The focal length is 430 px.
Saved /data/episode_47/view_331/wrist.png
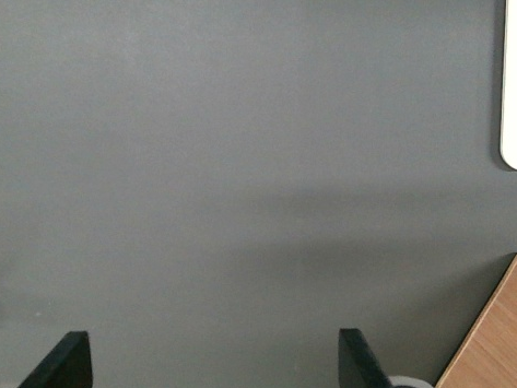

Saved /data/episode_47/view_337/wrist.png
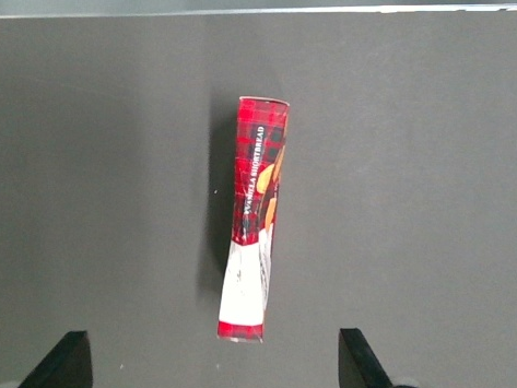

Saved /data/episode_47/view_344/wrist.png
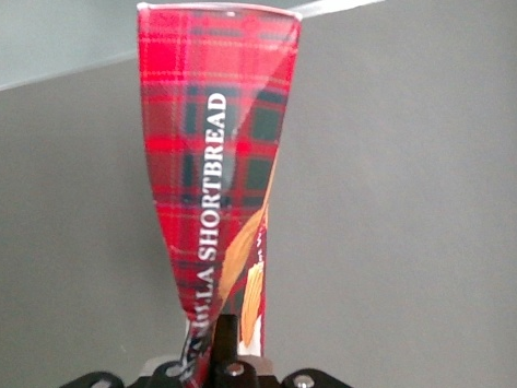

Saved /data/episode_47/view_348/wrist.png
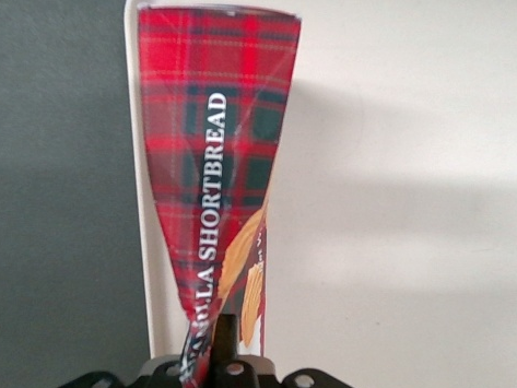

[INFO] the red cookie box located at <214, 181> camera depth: 103 millimetres
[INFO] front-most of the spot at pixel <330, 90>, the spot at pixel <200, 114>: the spot at pixel <200, 114>
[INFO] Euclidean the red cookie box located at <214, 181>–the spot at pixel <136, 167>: 143 millimetres
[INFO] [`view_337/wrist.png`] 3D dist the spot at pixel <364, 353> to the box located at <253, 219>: 229 millimetres
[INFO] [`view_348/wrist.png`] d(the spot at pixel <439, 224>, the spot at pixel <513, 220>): 40 millimetres
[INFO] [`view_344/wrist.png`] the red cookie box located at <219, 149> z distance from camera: 100 millimetres
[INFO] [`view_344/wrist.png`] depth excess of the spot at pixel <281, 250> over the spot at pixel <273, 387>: 460 millimetres
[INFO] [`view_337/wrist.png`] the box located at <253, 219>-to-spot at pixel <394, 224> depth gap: 110 millimetres
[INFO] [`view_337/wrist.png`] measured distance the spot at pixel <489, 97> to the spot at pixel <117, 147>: 394 millimetres
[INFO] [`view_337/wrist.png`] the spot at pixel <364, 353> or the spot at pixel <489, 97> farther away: the spot at pixel <489, 97>
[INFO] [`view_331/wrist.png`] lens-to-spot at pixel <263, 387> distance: 650 millimetres
